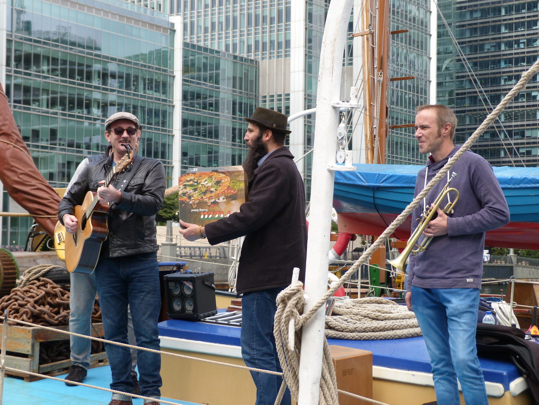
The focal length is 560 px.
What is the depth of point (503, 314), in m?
5.105
